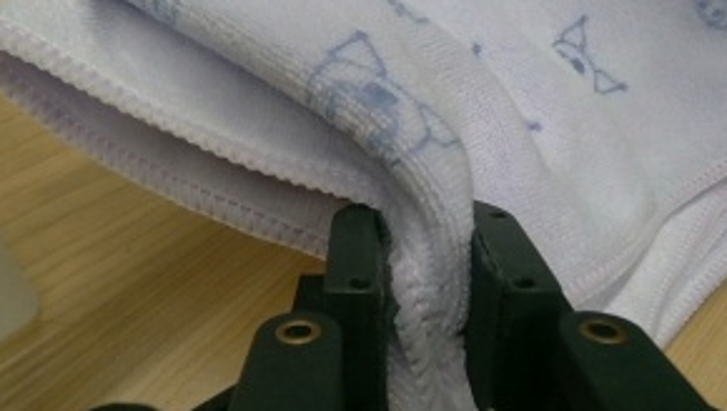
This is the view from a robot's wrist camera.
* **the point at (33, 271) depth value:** 16.7 cm.
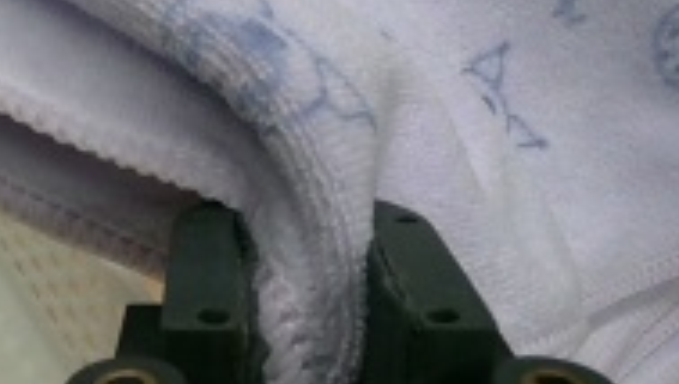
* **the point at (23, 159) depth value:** 11.2 cm.
